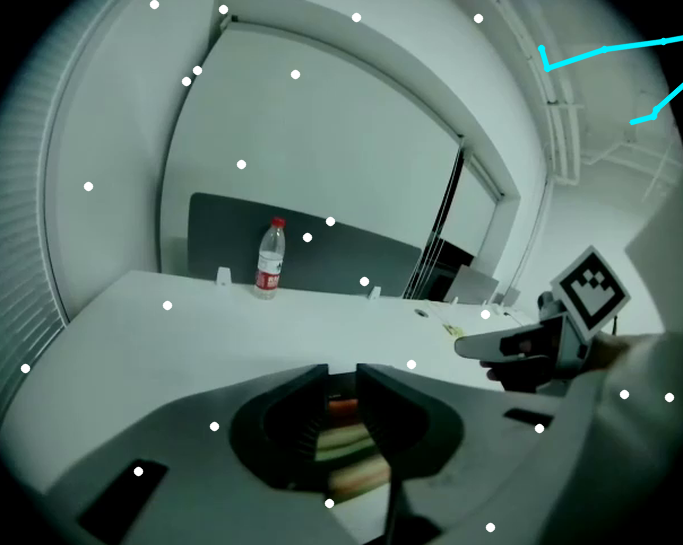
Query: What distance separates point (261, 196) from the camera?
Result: 55.0 cm.
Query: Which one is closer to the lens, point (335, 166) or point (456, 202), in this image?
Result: Point (335, 166).
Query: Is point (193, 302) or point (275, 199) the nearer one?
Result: Point (193, 302).
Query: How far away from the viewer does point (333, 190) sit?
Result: 63.1 cm.
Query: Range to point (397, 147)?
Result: 64.3 cm.
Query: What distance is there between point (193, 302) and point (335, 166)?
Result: 64.4 cm.
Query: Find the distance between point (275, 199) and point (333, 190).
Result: 22.2 cm.
